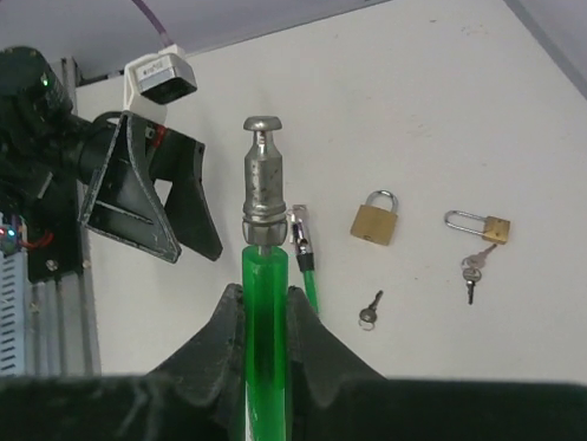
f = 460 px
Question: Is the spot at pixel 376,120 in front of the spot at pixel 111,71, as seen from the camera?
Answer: yes

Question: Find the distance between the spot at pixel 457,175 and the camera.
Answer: The range from the camera to the spot at pixel 457,175 is 23.7 inches.

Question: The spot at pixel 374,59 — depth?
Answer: The distance between the lens and the spot at pixel 374,59 is 28.2 inches.

